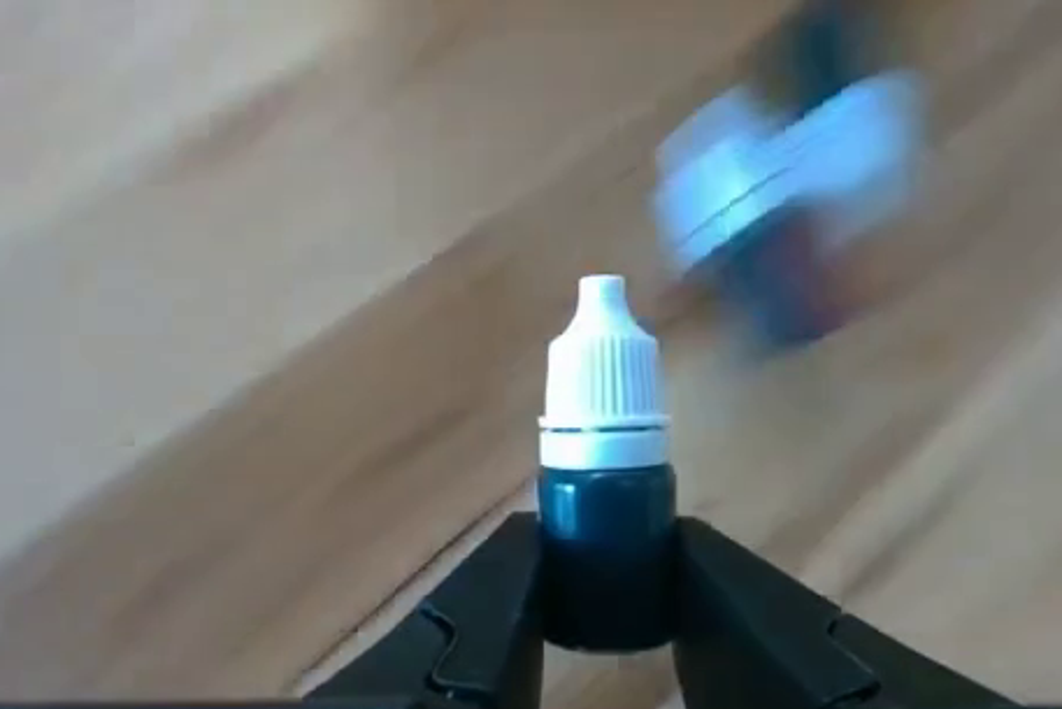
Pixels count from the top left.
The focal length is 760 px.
What width must the gripper clear to close on the bottle at pixel (607, 489)?
around 1.7 centimeters
how long is the bottle at pixel (607, 489) actually, not in the image
around 5.1 centimeters
Estimate the white cap at pixel (603, 421)'s real width, not how big it looks in the image.
around 1.5 centimeters
